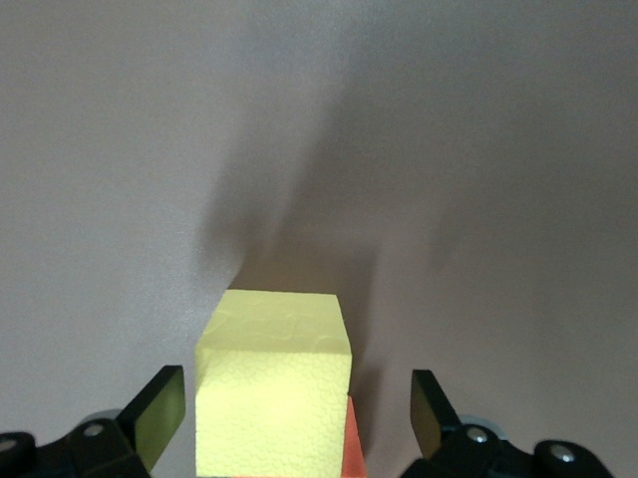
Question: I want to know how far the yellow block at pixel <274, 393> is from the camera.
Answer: 149 millimetres

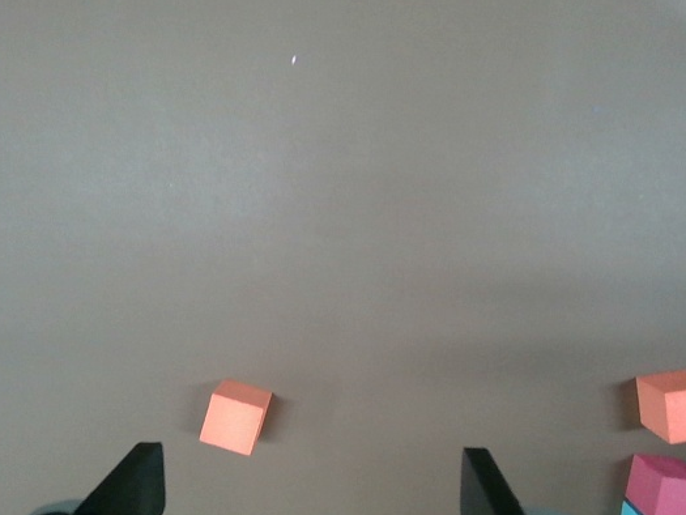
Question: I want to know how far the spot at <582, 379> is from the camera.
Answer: 621 millimetres

